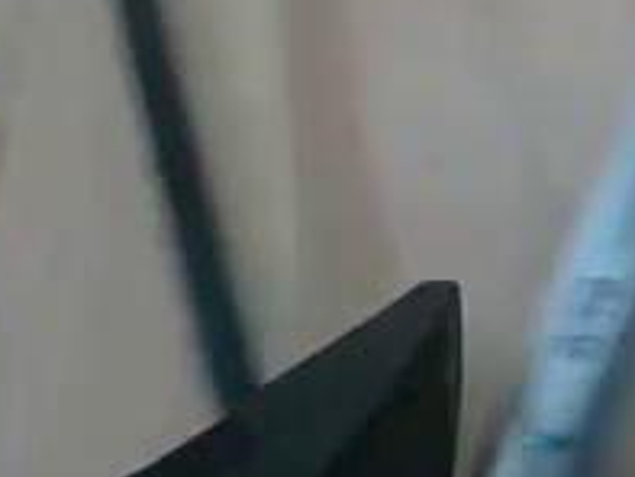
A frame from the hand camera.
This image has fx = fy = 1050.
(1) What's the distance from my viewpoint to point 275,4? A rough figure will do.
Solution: The depth of point 275,4 is 139 millimeters.
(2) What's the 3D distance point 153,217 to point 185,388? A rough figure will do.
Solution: Between point 153,217 and point 185,388, the distance is 21 millimeters.
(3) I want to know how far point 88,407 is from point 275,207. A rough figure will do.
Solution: Taking depth into account, point 88,407 and point 275,207 are 30 millimeters apart.
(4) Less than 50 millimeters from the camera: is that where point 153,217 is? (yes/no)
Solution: no
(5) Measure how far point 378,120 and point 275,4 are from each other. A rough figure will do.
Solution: Straight-line distance, point 378,120 to point 275,4: 22 millimeters.
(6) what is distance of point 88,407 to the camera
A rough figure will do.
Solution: In this image, the depth of point 88,407 is roughly 128 millimeters.
